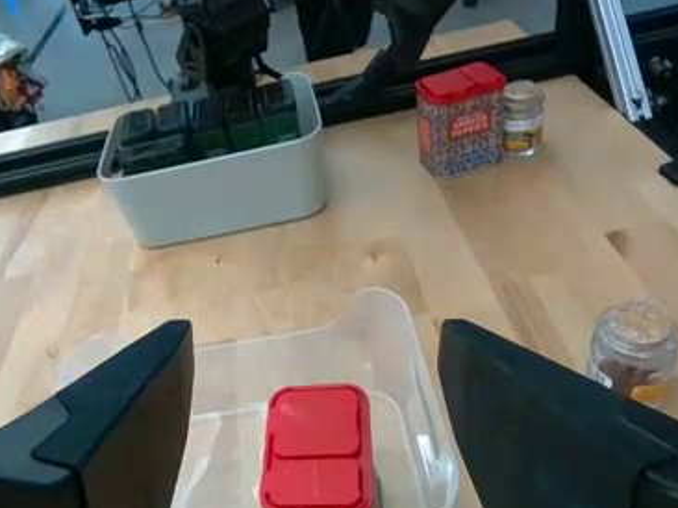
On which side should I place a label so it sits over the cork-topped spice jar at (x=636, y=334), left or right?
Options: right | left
right
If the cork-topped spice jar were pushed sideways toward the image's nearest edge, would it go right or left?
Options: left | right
right
